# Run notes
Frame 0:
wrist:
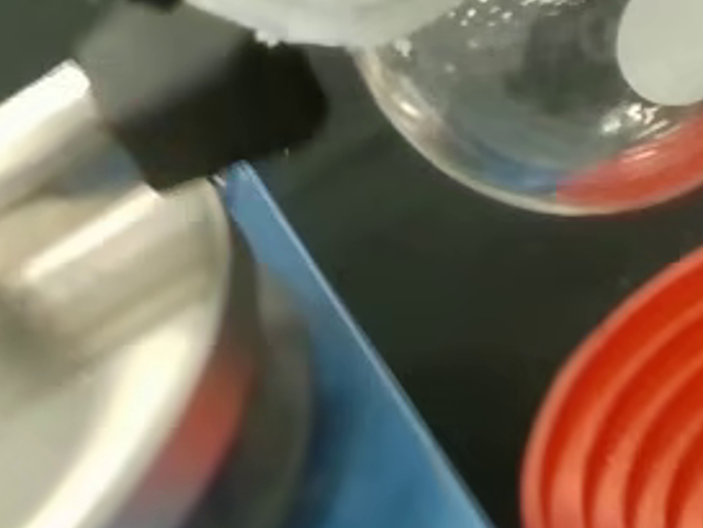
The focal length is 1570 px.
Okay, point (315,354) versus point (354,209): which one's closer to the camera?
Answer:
point (315,354)
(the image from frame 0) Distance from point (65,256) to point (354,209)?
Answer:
0.169 metres
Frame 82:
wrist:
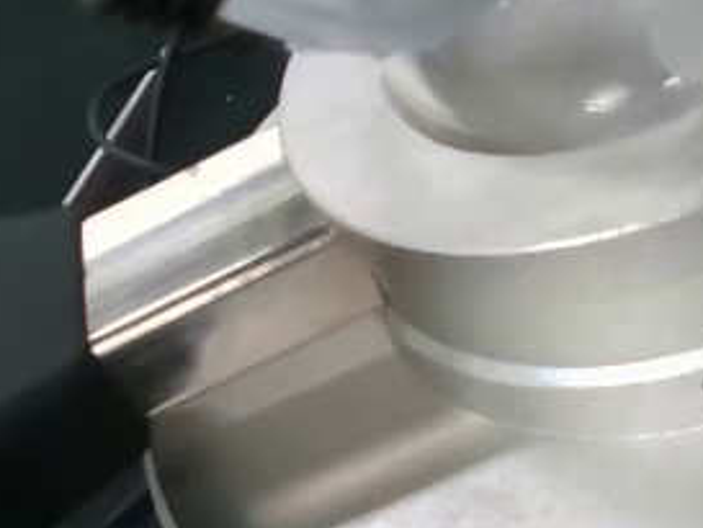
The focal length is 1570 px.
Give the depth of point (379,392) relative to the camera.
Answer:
0.175 metres
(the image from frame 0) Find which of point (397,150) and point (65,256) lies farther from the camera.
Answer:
point (397,150)
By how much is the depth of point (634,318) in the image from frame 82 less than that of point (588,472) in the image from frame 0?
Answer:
0.097 metres
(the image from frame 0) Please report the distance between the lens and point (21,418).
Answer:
0.231 metres
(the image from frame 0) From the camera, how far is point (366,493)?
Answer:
0.237 metres
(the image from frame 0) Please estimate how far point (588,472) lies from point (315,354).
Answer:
0.050 metres
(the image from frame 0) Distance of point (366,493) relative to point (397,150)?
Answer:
0.195 metres
